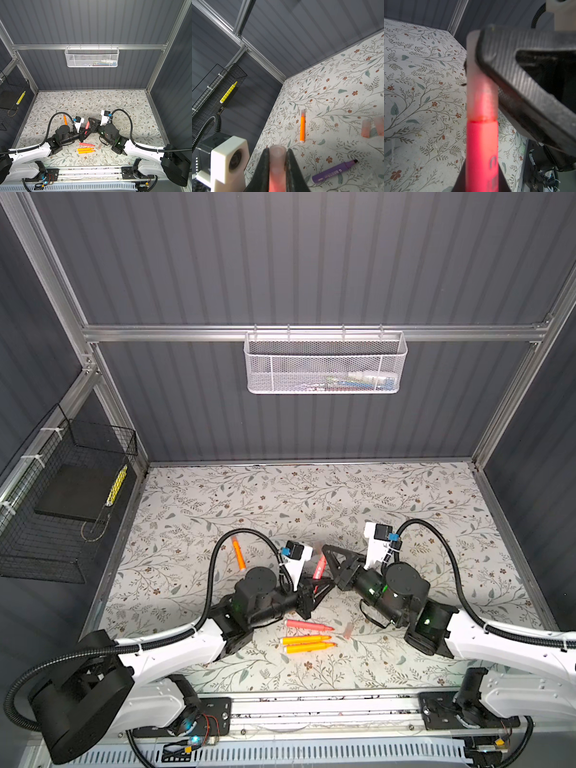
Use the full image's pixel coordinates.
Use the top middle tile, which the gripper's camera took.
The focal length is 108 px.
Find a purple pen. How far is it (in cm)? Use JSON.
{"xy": [334, 171], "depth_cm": 25.2}
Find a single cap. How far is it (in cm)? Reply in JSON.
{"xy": [365, 129], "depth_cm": 25.3}
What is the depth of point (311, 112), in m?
0.433
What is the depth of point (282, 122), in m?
0.548
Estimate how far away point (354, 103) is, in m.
0.317
